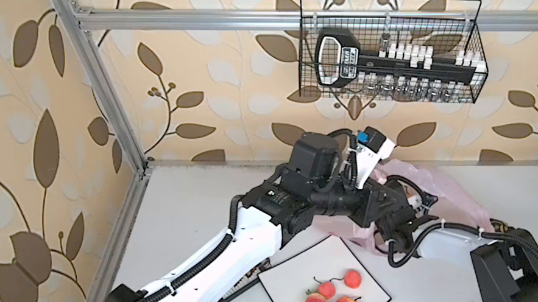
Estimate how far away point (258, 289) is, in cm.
99.2
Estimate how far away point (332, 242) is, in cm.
104.9
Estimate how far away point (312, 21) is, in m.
0.92
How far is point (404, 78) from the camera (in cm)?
88.6
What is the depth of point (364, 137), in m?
0.68
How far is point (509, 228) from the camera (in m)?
1.05
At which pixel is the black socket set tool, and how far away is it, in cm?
(340, 59), 85.9 cm
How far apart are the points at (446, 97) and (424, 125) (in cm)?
27.1
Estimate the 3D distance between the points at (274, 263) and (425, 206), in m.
0.36
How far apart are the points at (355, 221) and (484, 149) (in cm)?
67.4
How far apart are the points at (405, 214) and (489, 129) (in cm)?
47.4
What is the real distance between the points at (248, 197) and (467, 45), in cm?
64.7
